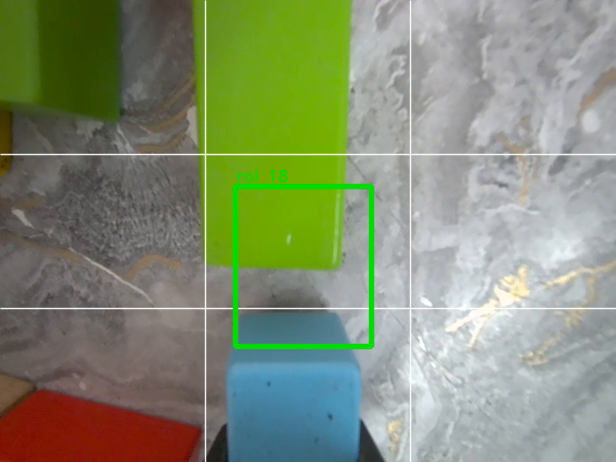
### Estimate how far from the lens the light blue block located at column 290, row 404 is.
6.9 centimetres.

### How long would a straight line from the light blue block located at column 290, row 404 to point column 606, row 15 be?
11.0 centimetres.

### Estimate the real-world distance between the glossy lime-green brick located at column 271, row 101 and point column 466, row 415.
9.9 centimetres.

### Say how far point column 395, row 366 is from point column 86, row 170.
10.3 centimetres.

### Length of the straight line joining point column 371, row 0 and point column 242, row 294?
7.9 centimetres.

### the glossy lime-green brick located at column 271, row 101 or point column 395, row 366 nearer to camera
The glossy lime-green brick located at column 271, row 101.

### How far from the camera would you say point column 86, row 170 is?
9.2 centimetres.

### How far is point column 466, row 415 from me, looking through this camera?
10.1 centimetres.

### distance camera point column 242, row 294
9.7 centimetres.

